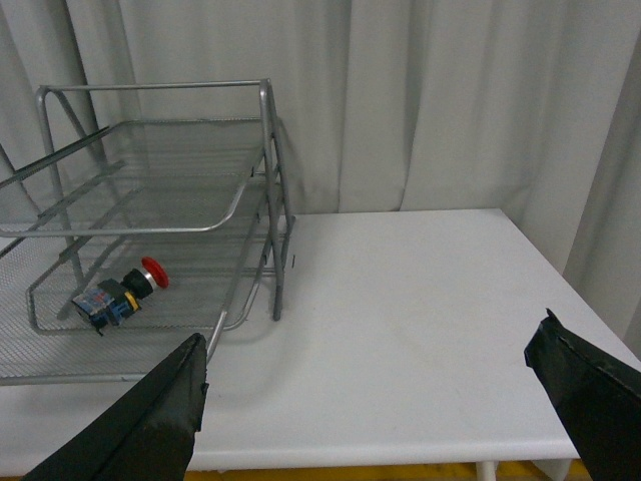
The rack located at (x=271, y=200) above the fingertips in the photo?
Yes.
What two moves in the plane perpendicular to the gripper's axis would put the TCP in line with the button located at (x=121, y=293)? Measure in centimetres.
Shift 20.9 cm left and 17.2 cm down.
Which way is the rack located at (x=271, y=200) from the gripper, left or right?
It's left for the rack located at (x=271, y=200).
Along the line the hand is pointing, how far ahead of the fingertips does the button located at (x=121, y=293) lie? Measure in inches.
About 9.7 in along the axis.
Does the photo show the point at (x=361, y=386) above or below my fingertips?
The point at (x=361, y=386) appears below the fingertips in the photo.
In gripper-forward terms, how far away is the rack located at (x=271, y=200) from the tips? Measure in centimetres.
The rack located at (x=271, y=200): 38.3 cm.
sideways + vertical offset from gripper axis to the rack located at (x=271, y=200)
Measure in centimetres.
You'd move 7.0 cm left and 13.2 cm down.
